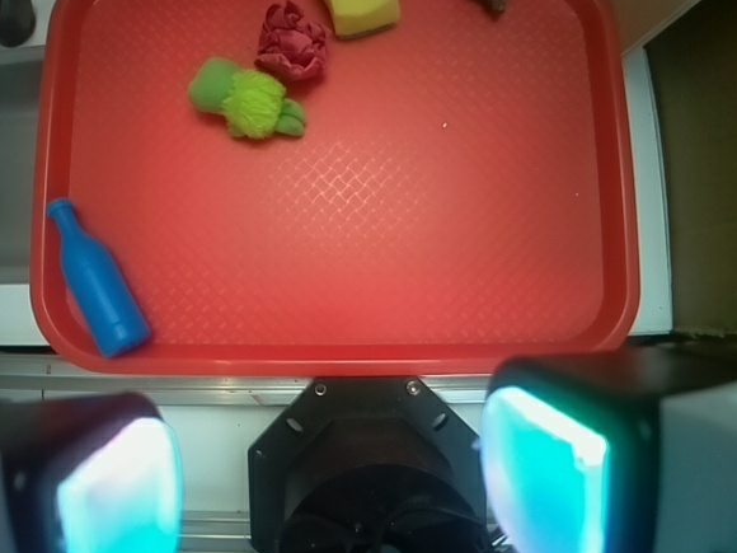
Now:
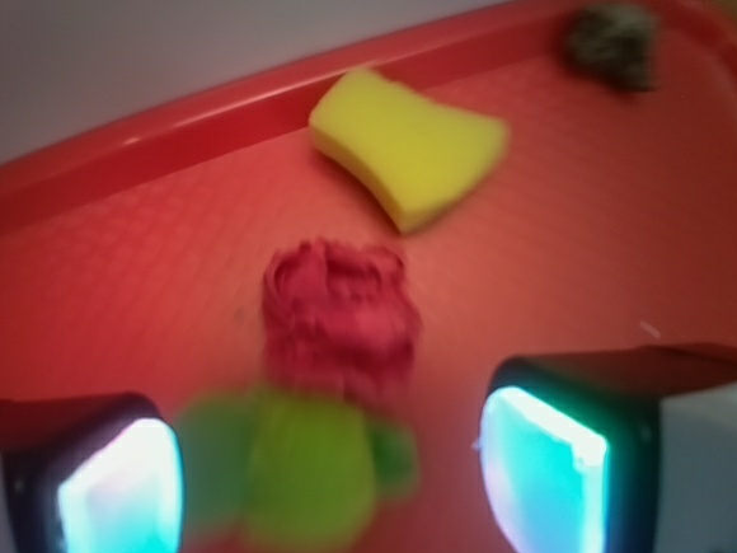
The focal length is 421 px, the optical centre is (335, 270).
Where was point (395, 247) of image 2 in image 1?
[332, 40]
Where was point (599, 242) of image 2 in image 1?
[439, 77]
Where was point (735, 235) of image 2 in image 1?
[526, 105]
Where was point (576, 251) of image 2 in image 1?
[424, 76]
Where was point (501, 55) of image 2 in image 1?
out of view
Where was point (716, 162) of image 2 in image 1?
[533, 65]
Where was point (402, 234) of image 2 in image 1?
[338, 38]
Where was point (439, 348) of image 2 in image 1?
[337, 93]
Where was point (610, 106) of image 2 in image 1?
[479, 17]
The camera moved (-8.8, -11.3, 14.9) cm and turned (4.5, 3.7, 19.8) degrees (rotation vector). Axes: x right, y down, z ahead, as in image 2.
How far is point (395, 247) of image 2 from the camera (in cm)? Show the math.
Same point in image 1: (332, 40)
Lens distortion: small
Corrected for the turn = (332, 40) rotated by (-4.5, -3.7, -19.8) degrees = (236, 98)
Disparity in x = 236 - 395 = -159 px
Pixels from centre = 236 - 335 = -99 px
Depth = (focal length * move right - pixels from centre * move ahead) / disparity = (421 * (-8.8) - (-99) * 14.9) / (-159) = (-3704.8 - (-1475.1)) / (-159) = -2229.7 / (-159) = 14.0 cm
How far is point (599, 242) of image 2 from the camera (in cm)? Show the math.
Same point in image 1: (439, 77)
Lens distortion: too large to triangulate
Depth ≈ 14.8 cm
